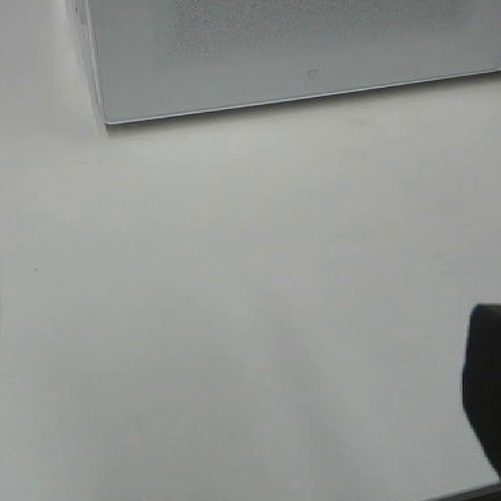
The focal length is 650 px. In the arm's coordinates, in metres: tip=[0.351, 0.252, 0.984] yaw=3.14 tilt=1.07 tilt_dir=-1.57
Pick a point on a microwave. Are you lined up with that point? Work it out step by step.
Microwave: pixel (314, 5)
Spot straight below the gripper: below the picture
Gap right in the picture ~ 0.087 m
Gap up in the picture ~ 0.379 m
Picture right, in the arm's axes = (cos(yaw), sin(yaw)) = (cos(3.14), sin(3.14)) = (-1.000, 0.002)
Picture up, in the arm's axes = (-sin(yaw), cos(yaw)) = (-0.002, -1.000)
Move = gap right * picture right + gap up * picture up = 0.087 * (-1.000, 0.002) + 0.379 * (-0.002, -1.000) = (-0.088, -0.379) m
Goal = tip + move = (0.351, 0.252) + (-0.088, -0.379) = (0.263, -0.127) m
Length of the move = sqrt((-0.088)**2 + (-0.379)**2) = 0.389 m
Lined up (within 0.02 m)? 0.389 >= 0.02, so no
